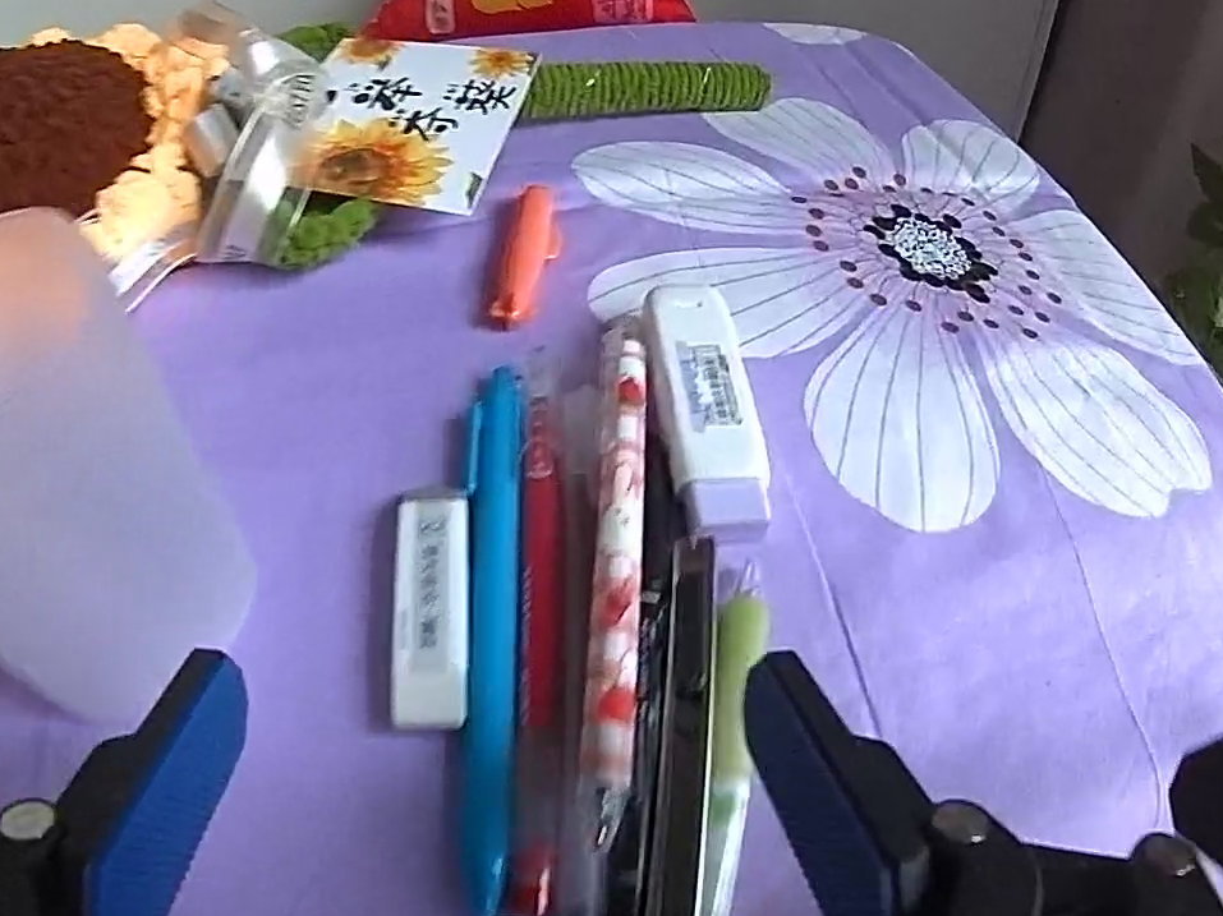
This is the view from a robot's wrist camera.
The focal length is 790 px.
[request] Which of the sunflower card at (413, 128) or the red-and-white patterned pen at (617, 569) would a right-to-left scan of the image pass over first?
[reply] the red-and-white patterned pen
[request] Suppose a cable pulls the frosted plastic cup and the white-and-lilac correction tape toward the lens at the same speed. Does the white-and-lilac correction tape arrive first?
[reply] no
[request] Leave the rightmost of the two items and take the other. Which one gets taken, the green pen at (726, 837) or the frosted plastic cup?
[reply] the frosted plastic cup
[request] If the camera image is displayed rotated a half-turn, which side, right or left, would the white-and-lilac correction tape be on relative to the sunflower card at (413, 128)?
[reply] left
[request] Would the red-and-white patterned pen at (617, 569) need a longer hook than the frosted plastic cup to pull it in to the camera?
[reply] yes
[request] Suppose the robot picks up the blue pen at (492, 633), then the frosted plastic cup. Which way does its hand move between the picks, right or left?
[reply] left
